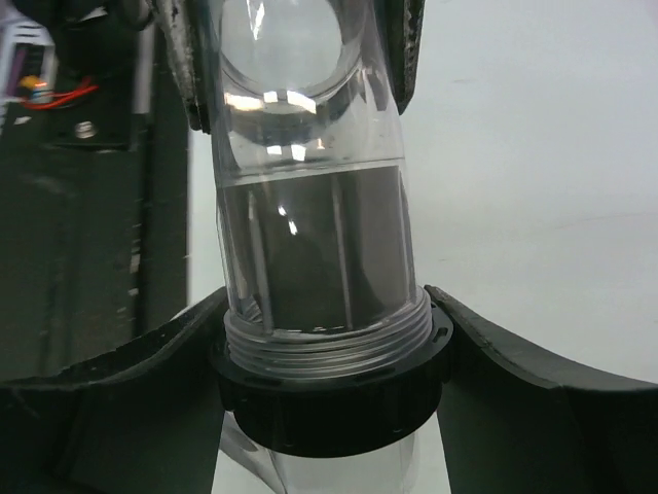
How far back from the lens is the surface at column 583, row 49? Use cm. Reply in plain English. Answer: The camera is 56.1cm from the surface at column 583, row 49.
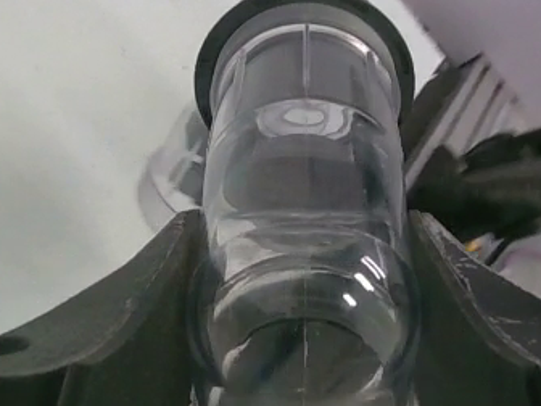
How far back from the lens is the surface at column 218, row 276? Use cm. Reply in plain English. Answer: The camera is 11.7cm from the surface at column 218, row 276.
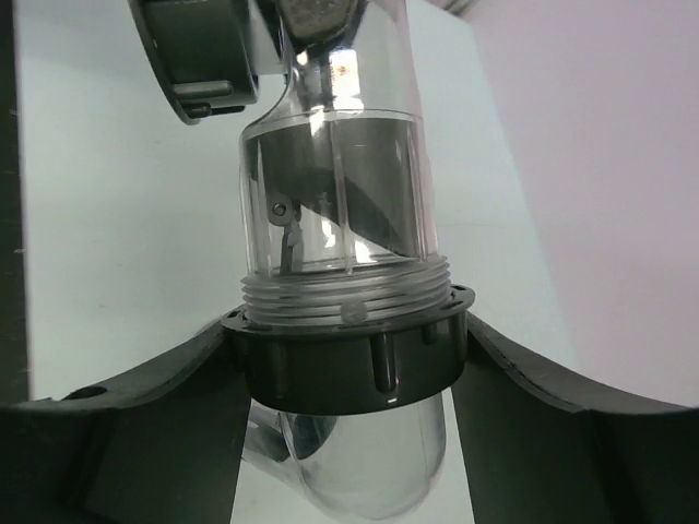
How far back from the lens is the surface at column 533, row 333? Use cm. Reply in plain English. Answer: The camera is 63.0cm from the surface at column 533, row 333.
